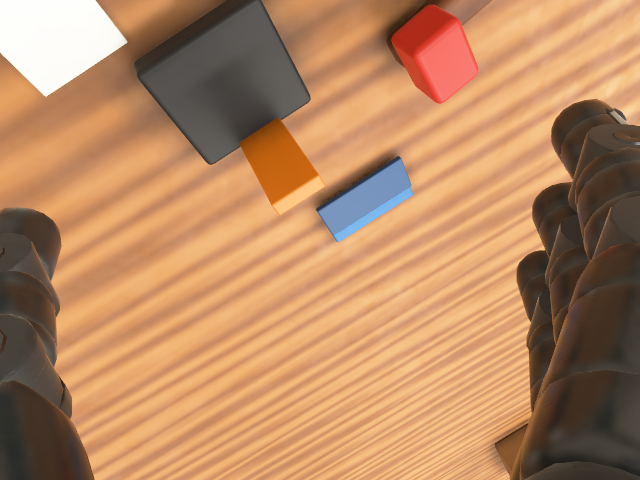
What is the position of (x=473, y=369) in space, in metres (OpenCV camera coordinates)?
(0.377, 0.318, 1.184)

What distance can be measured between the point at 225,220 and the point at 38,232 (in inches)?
18.96

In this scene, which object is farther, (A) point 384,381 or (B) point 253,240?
(A) point 384,381

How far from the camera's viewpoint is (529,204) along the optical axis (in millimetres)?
830

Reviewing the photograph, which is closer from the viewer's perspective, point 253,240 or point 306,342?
point 253,240

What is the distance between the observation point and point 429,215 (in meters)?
0.747

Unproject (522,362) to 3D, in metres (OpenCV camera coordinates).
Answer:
(0.536, 0.324, 1.276)

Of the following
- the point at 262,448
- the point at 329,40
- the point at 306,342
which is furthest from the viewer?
the point at 262,448

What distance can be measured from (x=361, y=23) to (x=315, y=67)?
0.065 meters

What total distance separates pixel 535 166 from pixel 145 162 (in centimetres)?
58.9

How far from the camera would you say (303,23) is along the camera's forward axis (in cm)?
48.3

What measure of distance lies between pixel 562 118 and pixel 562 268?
38mm

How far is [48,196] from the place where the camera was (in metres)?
0.497

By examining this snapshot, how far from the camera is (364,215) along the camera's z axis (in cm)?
66.8

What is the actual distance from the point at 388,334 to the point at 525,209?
337 mm

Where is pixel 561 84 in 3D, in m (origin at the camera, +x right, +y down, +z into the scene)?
(0.338, -0.218, 0.675)

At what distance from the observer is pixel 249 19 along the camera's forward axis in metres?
0.427

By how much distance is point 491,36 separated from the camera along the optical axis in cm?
57.9

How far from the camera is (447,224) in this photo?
0.779 meters

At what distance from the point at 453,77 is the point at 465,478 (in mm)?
1724

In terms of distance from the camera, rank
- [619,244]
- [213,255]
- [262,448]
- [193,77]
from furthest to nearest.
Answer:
[262,448] → [213,255] → [193,77] → [619,244]

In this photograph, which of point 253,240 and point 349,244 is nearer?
point 253,240

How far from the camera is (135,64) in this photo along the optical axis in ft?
1.433
